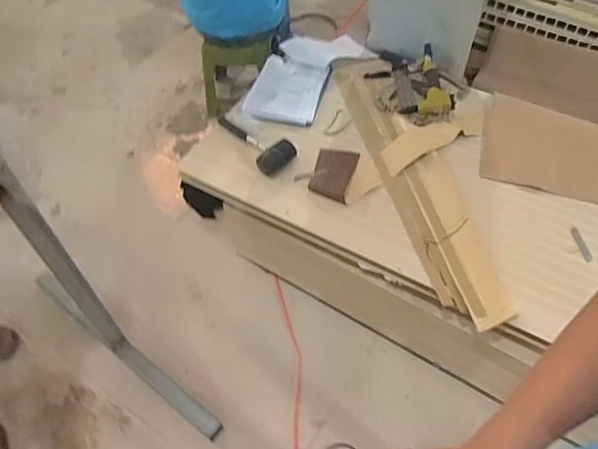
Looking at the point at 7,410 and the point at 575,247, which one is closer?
the point at 575,247

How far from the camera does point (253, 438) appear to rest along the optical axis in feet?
4.304

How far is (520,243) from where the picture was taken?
124.1 centimetres

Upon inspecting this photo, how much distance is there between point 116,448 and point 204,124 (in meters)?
1.253

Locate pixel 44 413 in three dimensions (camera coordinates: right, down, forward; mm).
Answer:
(-699, 518, 1361)

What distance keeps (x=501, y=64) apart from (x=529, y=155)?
61.3cm

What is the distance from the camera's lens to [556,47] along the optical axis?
67.76 inches

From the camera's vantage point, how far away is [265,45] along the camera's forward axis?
1834mm

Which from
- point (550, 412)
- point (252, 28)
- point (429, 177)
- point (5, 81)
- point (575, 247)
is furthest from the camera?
point (5, 81)

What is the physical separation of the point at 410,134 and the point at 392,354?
641 mm

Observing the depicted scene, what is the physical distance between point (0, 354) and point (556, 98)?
6.670ft

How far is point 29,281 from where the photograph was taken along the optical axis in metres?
1.595

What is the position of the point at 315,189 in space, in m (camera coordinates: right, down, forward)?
(0.046, -0.096, 1.357)

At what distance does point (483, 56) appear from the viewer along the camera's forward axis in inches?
72.68

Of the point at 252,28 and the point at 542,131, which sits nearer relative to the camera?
the point at 542,131

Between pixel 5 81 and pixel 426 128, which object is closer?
pixel 426 128

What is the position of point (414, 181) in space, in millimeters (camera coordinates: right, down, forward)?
(316, -116, 1353)

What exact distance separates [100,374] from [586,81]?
6.103 feet

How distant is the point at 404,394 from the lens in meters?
1.379

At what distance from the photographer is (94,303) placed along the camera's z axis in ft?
4.126

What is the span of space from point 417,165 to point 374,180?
13.0 cm

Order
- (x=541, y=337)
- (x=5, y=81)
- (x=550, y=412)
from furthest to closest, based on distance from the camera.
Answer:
(x=5, y=81) → (x=541, y=337) → (x=550, y=412)

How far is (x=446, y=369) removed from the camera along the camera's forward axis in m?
1.376
